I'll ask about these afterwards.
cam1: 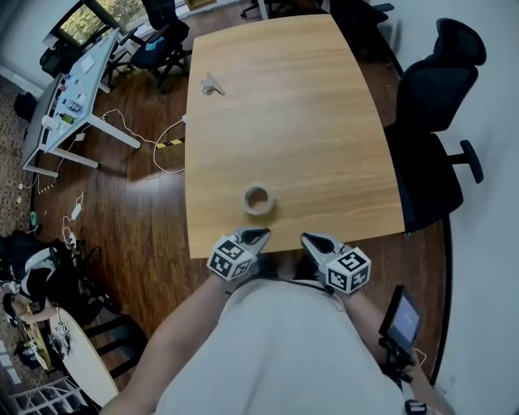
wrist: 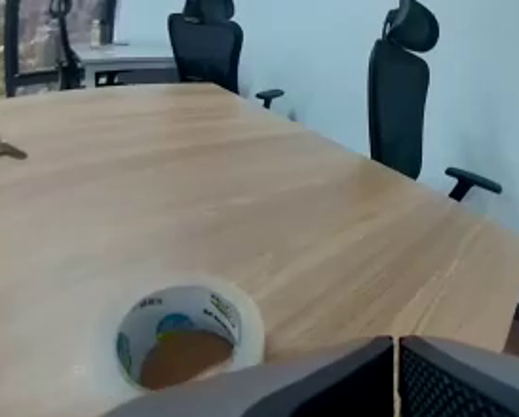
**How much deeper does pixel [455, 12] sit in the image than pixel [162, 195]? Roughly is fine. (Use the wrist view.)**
Along the optical axis, pixel [455, 12] is offset behind pixel [162, 195] by 44 cm.

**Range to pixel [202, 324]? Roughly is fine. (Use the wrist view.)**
The distance from the camera to pixel [202, 324] comes out to 24 cm.

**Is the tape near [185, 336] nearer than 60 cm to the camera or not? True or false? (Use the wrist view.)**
true

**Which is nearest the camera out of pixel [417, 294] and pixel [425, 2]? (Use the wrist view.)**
Of pixel [417, 294] and pixel [425, 2], nearest the camera position is pixel [417, 294].

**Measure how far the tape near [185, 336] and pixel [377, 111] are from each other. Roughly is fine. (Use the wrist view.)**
A string stretched from the tape near [185, 336] to pixel [377, 111] would measure 62 cm.

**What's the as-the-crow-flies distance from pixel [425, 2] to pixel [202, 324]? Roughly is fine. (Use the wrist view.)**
The direct distance between pixel [425, 2] and pixel [202, 324] works out to 145 cm.

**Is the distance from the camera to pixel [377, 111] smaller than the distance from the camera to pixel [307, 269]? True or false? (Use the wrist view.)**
false

